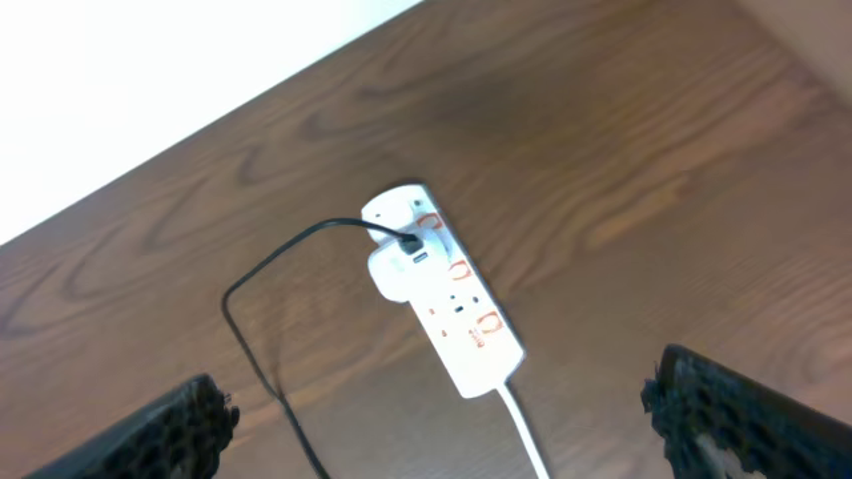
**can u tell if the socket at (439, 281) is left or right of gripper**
right

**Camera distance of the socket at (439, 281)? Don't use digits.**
forty centimetres

